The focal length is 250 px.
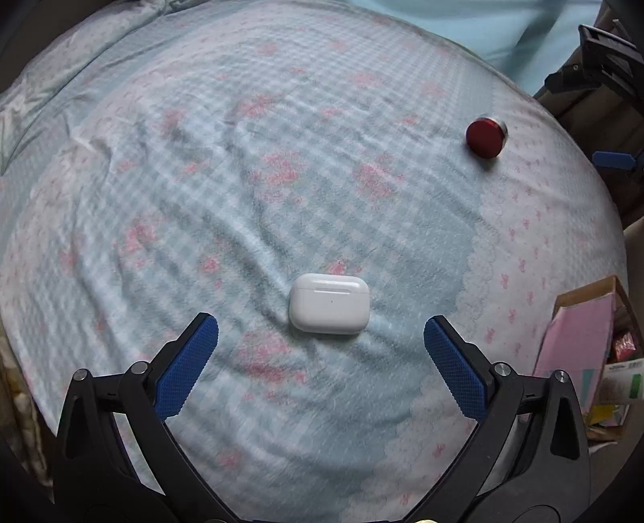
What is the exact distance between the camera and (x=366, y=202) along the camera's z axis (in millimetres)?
224

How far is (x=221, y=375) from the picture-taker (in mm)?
162

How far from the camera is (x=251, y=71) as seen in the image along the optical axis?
280 millimetres

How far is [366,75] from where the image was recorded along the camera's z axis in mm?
297

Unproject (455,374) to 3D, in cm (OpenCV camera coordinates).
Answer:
(5.0, 4.7, 7.4)

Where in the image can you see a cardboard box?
(592, 362)

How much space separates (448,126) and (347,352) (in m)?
0.308

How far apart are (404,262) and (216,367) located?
17.9cm

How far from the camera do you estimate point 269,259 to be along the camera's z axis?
19.7 centimetres

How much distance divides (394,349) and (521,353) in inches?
6.47

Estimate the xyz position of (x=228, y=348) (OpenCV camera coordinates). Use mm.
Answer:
(-72, 77, 170)

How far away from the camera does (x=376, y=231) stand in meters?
0.215

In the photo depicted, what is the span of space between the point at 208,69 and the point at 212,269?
1.056ft

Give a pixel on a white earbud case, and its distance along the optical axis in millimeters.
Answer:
(329, 304), 180 millimeters

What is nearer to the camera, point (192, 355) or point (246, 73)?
point (192, 355)

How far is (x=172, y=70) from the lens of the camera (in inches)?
11.06

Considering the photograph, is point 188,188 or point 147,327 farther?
point 188,188

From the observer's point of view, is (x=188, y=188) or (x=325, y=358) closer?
(x=325, y=358)

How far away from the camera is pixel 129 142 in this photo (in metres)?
0.225
